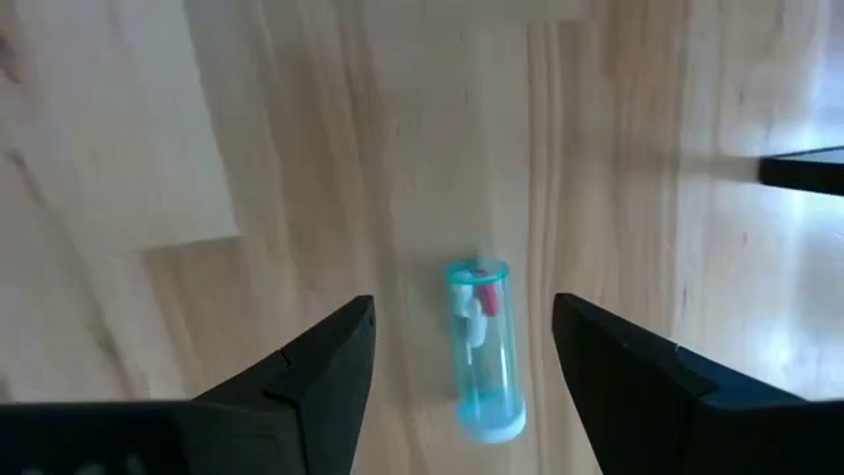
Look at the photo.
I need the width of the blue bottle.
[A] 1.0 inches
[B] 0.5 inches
[A] 1.0 inches

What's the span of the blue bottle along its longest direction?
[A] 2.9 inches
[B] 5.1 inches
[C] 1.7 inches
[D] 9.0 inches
[A] 2.9 inches

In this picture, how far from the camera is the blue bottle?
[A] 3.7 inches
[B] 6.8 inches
[B] 6.8 inches

